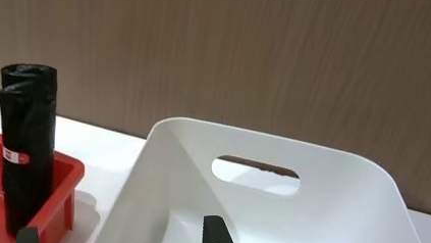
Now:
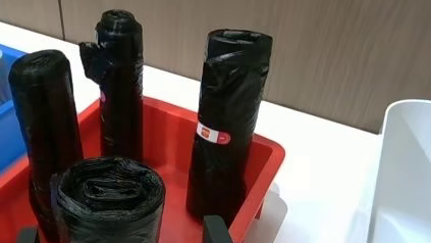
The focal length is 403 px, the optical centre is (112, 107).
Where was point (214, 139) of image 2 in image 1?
[16, 160]
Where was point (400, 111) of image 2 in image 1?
[168, 127]
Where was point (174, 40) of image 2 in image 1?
hidden
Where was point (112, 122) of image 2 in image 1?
out of view
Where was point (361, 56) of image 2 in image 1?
[163, 84]
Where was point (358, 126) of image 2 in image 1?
hidden
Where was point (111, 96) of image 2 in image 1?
out of view
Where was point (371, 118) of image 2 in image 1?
hidden
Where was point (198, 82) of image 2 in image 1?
hidden
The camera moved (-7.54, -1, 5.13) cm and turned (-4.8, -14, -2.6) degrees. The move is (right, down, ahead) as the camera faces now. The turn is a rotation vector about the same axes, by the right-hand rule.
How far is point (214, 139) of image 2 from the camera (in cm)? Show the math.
Match in image 1: (16, 160)
Lens distortion: small
Without the rotation = (16, 160) rotated by (4.8, 14, 2.6) degrees = (115, 123)
Shift in x = 115 - 214 = -99 px
Pixels from centre = 115 - 112 = 3 px
Depth = (focal length * move right - pixels from centre * move ahead) / shift = (403 * (-7.54) - 3 * 5.13) / (-99) = (-3038.62 - 15.39) / (-99) = -3054.01 / (-99) = 30.8 cm
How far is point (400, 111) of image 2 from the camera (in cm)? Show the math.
Match in image 1: (168, 127)
Lens distortion: too large to triangulate
Estimated depth: about 29.7 cm
